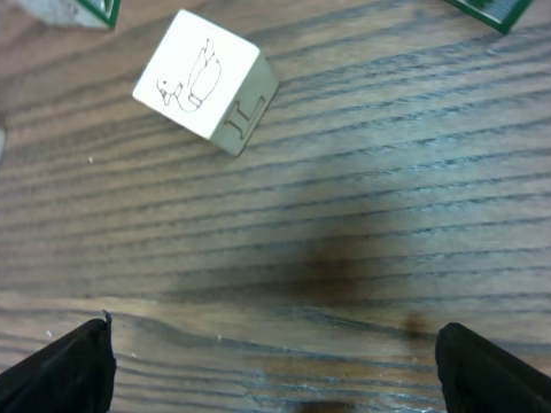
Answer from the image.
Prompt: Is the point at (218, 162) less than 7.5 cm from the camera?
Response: No

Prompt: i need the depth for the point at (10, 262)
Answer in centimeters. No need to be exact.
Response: Estimated at 15 cm.

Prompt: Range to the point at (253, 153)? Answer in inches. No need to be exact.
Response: That's 5 in.

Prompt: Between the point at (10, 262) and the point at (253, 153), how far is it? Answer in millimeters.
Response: It's about 111 mm.

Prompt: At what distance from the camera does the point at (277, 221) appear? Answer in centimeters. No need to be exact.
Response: 13 cm, roughly.

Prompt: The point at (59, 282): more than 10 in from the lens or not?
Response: No

